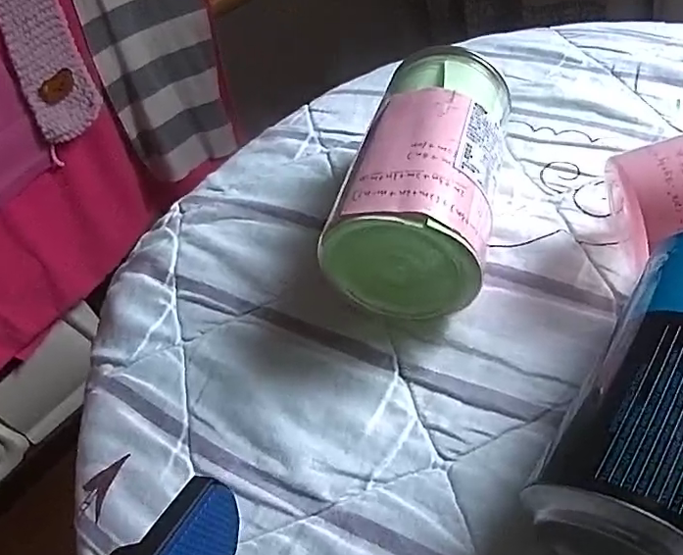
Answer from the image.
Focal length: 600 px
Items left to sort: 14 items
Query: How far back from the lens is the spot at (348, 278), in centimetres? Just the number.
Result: 24.7
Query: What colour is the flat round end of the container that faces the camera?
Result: Green
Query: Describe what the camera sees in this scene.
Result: A rounded surface covered with a pale, striped quilted cloth fills most of the view. A greenish cylindrical container wrapped in paper with handwriting lies on it, with a rolled piece of paper and a dark, shiny object at the right. Fabrics hang at the upper left, and a blue object pokes in at the bottom edge.
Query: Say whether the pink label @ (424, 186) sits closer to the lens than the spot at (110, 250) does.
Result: yep
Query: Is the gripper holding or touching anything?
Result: No, nothing can be seen held or touched by the gripper.
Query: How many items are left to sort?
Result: There are 14 items left to sort.
